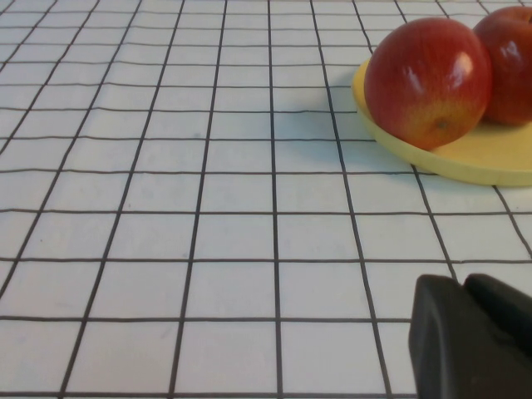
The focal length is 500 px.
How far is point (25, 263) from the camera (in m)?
0.28
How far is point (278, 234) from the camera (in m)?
0.30
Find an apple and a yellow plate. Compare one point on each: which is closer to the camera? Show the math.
Apple: at (427, 82), depth: about 30.5 cm
Yellow plate: at (492, 155), depth: about 34.9 cm
Compare the depths: 30.5 < 34.9
Closer: apple
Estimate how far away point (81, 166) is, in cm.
34.6
